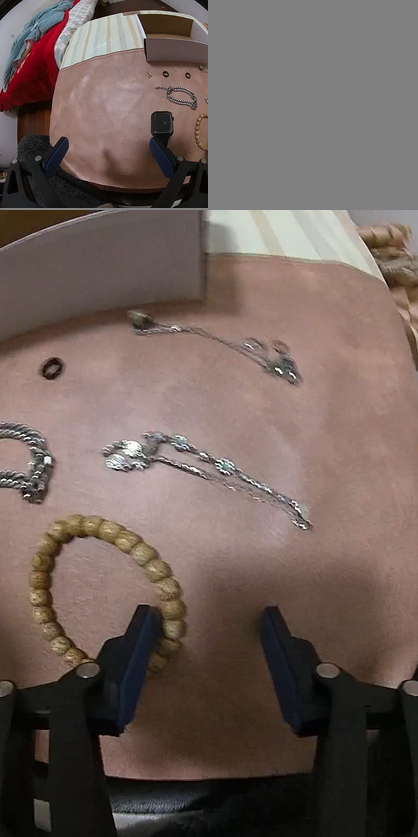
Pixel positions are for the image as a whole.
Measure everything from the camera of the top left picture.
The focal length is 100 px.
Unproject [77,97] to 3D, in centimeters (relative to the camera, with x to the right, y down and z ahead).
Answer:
(-6.7, -1.8, 24.3)

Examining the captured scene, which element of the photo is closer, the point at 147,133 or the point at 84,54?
the point at 147,133

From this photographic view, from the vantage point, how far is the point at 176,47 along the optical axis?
12.9 centimetres

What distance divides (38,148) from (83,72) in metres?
0.240

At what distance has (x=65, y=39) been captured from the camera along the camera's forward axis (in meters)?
0.339

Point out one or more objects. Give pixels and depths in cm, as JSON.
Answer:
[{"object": "black smartwatch", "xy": [162, 124], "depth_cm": 11.7}, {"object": "open white box", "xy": [176, 51], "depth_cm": 13.9}, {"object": "red blanket", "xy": [35, 52], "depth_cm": 35.9}]

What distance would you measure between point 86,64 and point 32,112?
1.262m

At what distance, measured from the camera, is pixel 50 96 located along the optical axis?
1.871 ft

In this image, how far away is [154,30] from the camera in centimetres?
19.6

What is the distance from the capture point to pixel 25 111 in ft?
3.923

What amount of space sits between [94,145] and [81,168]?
0.073 meters

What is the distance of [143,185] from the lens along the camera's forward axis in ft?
0.437

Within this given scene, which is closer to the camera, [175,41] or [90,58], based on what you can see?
[175,41]

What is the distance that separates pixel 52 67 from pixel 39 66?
81 mm

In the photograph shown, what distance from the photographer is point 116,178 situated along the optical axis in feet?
0.517

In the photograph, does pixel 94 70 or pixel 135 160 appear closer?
pixel 135 160

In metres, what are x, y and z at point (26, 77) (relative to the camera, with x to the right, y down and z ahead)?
(-0.442, -0.155, 0.418)

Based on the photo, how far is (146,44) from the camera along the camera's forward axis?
0.146 metres
